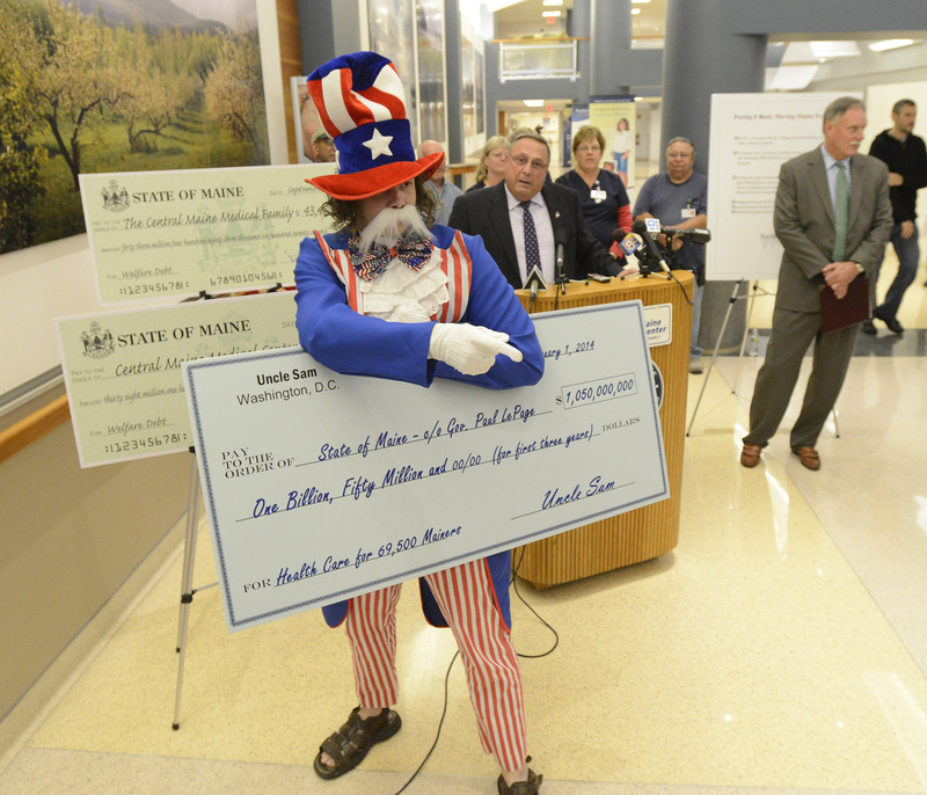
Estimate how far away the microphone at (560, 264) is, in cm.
244.1
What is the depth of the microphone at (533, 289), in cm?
239.3
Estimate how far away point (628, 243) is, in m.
2.68
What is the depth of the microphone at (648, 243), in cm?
269.5
